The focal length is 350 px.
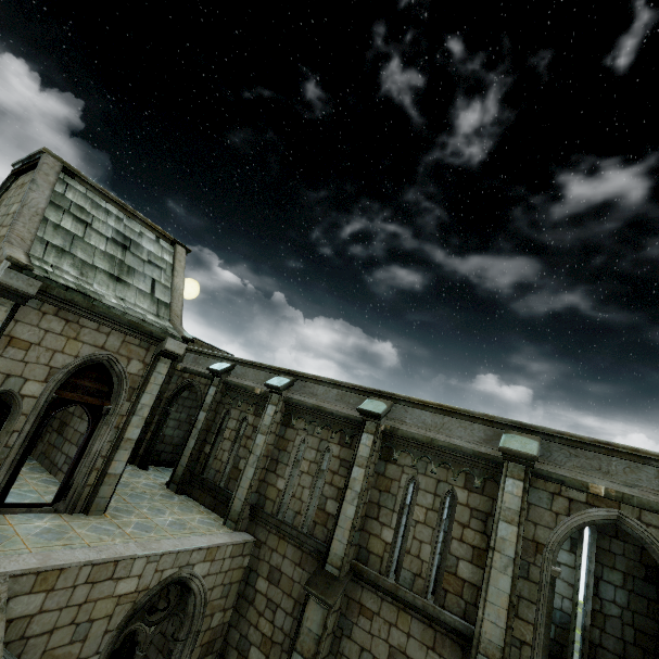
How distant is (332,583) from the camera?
8.72 meters

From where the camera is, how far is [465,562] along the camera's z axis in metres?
8.04

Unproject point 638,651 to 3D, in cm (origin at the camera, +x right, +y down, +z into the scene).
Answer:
(725, 756, 827)

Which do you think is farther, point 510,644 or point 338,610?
point 338,610

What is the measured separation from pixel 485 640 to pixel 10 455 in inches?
413

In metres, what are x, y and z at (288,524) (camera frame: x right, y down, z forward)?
(-1.22, 5.76, 10.36)

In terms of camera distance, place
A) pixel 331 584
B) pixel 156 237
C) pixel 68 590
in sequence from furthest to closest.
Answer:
pixel 156 237, pixel 331 584, pixel 68 590

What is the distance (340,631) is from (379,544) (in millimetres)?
2178

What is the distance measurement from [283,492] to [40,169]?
36.1ft

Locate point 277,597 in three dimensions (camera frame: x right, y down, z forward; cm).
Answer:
(-145, 742, 977)

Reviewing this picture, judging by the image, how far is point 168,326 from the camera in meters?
10.1

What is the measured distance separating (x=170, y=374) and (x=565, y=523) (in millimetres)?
14558

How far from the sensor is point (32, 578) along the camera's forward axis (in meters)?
6.11

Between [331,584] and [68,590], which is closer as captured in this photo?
[68,590]

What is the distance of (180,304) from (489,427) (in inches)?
380

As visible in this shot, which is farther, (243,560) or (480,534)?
(243,560)

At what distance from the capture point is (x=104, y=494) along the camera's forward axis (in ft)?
29.6

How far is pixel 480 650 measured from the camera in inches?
278

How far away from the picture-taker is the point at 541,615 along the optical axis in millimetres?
6912

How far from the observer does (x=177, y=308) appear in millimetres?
10932

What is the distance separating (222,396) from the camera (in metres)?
13.7

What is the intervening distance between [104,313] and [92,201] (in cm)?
381

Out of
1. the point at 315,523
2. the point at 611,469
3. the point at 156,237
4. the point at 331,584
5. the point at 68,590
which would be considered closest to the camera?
the point at 68,590
